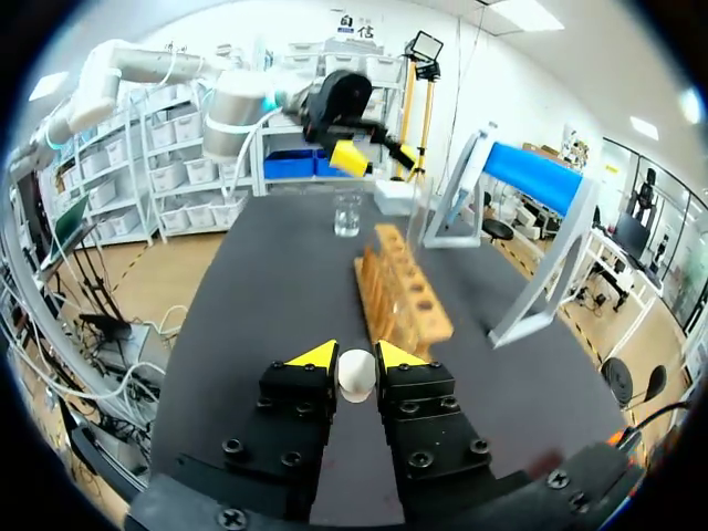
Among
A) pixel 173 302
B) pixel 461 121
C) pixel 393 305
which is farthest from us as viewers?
pixel 461 121

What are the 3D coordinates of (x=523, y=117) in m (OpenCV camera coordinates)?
(2.318, -1.989, 2.206)

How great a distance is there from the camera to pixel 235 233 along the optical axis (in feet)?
1.719

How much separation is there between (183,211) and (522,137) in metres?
4.222

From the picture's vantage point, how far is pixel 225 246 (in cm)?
47.6

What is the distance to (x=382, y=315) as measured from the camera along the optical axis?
0.292 meters

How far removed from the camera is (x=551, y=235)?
2.540 m

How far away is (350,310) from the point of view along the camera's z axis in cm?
35.6

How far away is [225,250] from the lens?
462mm

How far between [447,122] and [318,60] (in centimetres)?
157.4

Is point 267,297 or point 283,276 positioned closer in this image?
point 267,297

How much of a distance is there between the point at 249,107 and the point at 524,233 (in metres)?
3.115

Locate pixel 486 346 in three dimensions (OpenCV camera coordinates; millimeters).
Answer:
(193, 132, 298)

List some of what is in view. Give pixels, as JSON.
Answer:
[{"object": "white stopper", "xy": [356, 375]}]

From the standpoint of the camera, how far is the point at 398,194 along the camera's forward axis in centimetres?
64.4

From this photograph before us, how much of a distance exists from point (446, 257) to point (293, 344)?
0.372 meters

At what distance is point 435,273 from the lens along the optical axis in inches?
17.63
